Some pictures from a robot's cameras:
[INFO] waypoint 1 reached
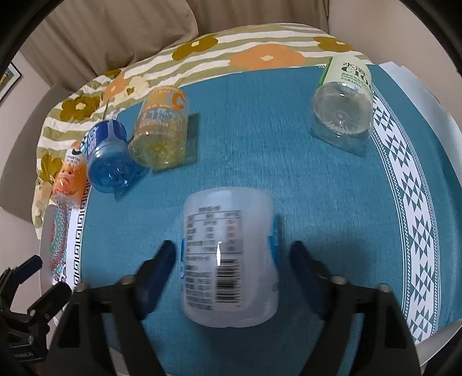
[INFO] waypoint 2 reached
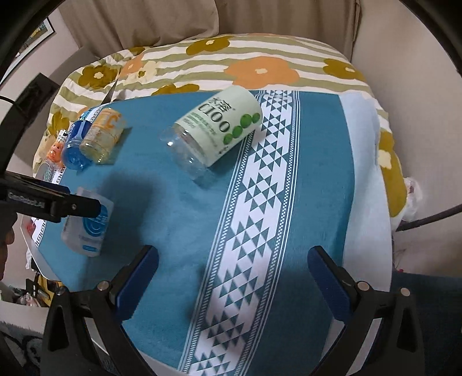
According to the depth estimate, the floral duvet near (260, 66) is 57.1 centimeters from the camera.
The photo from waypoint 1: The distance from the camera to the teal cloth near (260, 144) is 17.0 centimeters.
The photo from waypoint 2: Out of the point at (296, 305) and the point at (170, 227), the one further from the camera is the point at (170, 227).
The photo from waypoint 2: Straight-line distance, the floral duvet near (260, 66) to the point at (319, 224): 69.0 centimeters.
